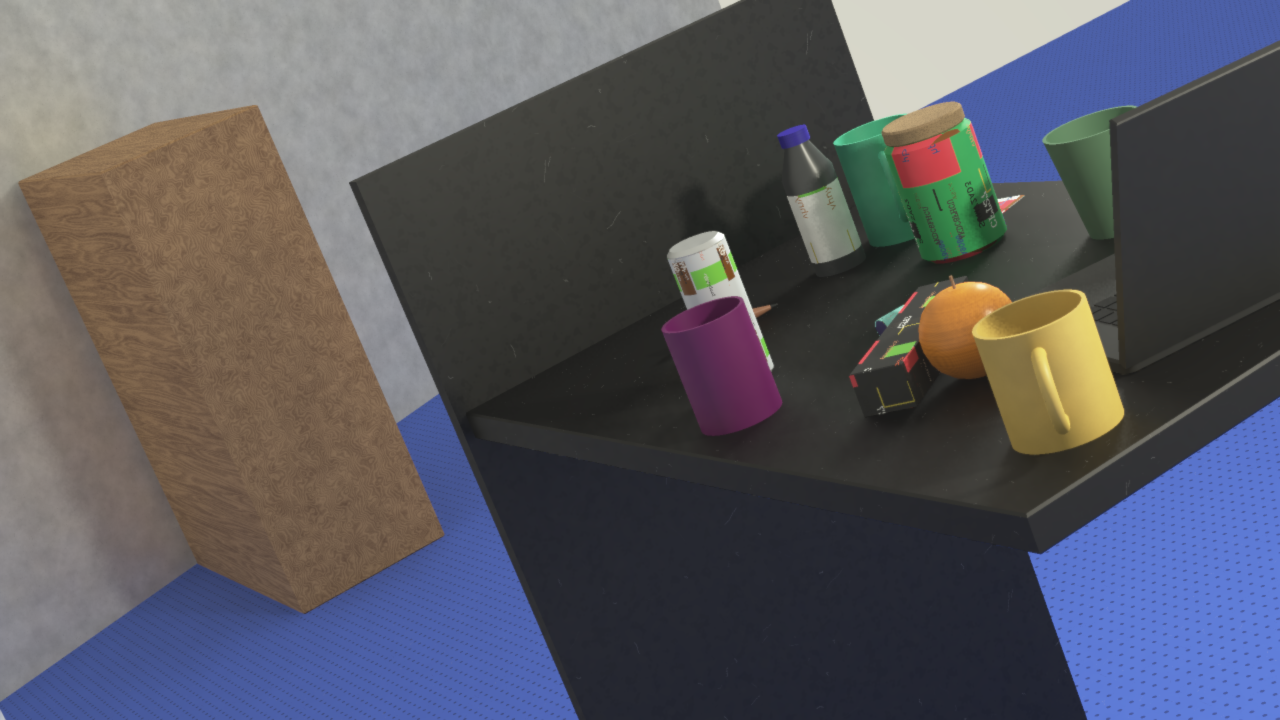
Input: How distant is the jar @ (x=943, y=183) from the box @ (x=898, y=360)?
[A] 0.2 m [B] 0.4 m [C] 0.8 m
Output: B
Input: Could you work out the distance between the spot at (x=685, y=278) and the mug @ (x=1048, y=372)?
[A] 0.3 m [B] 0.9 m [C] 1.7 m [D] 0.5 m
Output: D
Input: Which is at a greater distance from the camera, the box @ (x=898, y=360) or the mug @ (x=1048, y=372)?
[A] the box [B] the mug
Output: A
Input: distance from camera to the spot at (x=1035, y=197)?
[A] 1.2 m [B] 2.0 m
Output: B
